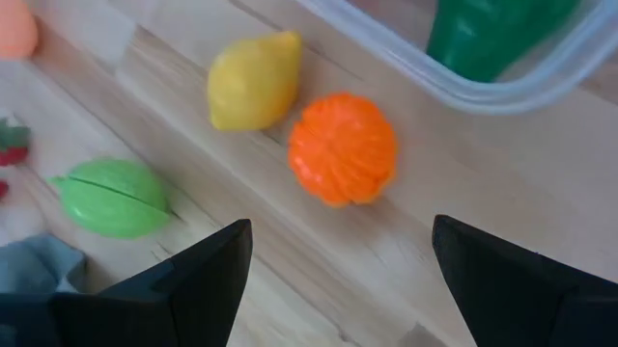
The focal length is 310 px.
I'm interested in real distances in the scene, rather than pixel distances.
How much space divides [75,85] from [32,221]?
0.128m

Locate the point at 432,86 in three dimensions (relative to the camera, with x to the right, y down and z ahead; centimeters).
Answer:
(5.9, -4.5, 15.3)

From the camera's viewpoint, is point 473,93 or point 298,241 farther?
point 298,241

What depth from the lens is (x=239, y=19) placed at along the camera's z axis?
191mm

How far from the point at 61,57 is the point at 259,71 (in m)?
0.214

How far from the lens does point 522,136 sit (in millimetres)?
140

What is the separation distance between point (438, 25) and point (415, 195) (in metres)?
0.077

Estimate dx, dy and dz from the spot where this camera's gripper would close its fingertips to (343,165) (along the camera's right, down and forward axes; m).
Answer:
(0.003, -0.024, 0.025)

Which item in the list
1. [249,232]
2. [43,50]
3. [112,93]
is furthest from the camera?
[43,50]

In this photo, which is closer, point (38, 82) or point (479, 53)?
point (479, 53)

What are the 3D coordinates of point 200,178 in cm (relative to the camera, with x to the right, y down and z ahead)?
(-7.3, 0.1, 20.5)

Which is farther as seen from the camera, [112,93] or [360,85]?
[112,93]

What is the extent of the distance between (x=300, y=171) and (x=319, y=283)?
7.1cm

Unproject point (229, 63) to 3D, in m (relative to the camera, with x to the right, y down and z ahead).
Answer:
(-0.040, -0.054, 0.149)

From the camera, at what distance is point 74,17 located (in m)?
0.244

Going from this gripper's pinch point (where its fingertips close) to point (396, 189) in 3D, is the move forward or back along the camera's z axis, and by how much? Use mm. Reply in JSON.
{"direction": "forward", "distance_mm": 51}

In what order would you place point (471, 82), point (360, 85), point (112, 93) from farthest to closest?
point (112, 93)
point (360, 85)
point (471, 82)

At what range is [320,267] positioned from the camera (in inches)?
6.96

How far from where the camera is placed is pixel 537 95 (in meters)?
0.138

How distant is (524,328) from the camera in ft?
0.214

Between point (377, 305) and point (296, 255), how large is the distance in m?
0.051

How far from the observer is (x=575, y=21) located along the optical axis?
13.1cm

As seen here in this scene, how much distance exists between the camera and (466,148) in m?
0.149

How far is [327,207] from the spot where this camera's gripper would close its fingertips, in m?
0.065

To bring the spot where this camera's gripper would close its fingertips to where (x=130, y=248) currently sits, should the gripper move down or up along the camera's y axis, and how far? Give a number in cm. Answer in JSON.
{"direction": "down", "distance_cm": 3.4}

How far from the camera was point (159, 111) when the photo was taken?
0.708 ft

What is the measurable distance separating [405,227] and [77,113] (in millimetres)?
261
